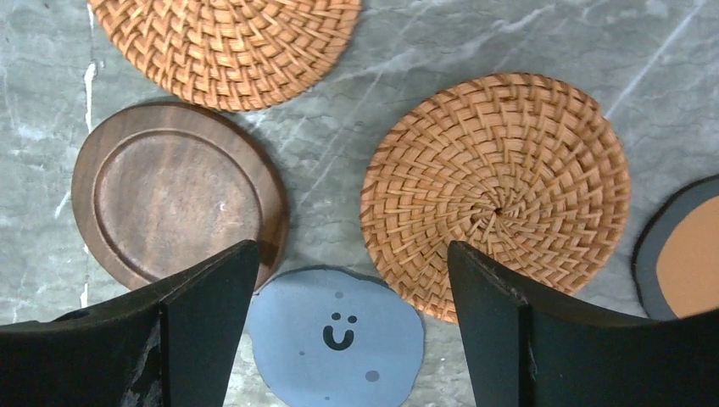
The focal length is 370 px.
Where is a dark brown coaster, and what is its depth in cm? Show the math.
Position in the image: (178, 190)
Endpoints: (72, 196), (284, 194)
Size in the image = sqrt((284 - 72)**2 + (196 - 194)**2) = 212 px
True size ~ 8.8 cm
Distance = focal length * true size / size in the image = 370 * 8.8 / 212 = 15.4 cm
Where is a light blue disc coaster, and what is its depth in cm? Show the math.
Position in the image: (336, 328)
Endpoints: (251, 337), (423, 337)
Size in the image = 423 - 251 = 172 px
True size ~ 8.2 cm
Distance = focal length * true size / size in the image = 370 * 8.2 / 172 = 17.6 cm
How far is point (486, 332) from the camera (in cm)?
10.1
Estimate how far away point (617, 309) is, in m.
0.167
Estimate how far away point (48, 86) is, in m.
0.142
